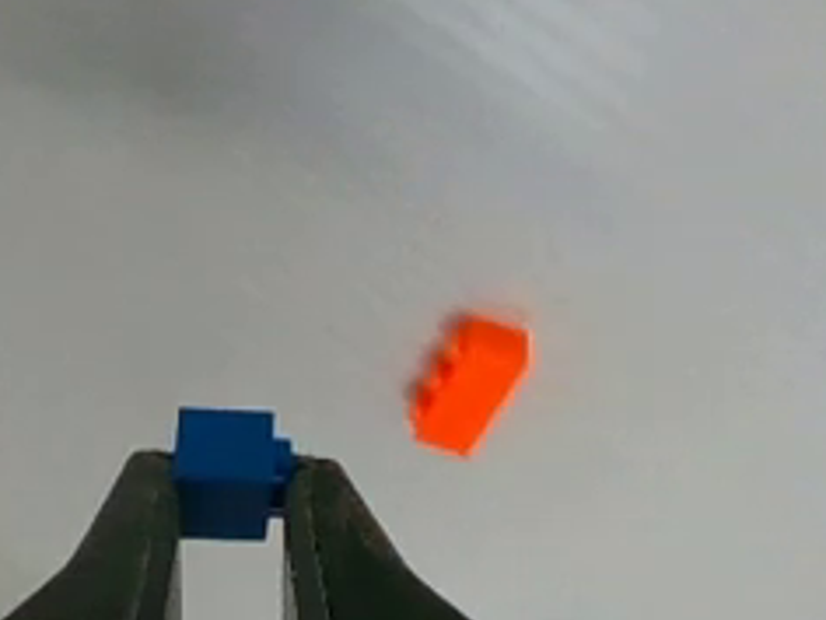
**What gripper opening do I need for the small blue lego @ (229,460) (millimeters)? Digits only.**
12

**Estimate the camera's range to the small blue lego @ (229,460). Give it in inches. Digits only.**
5.4

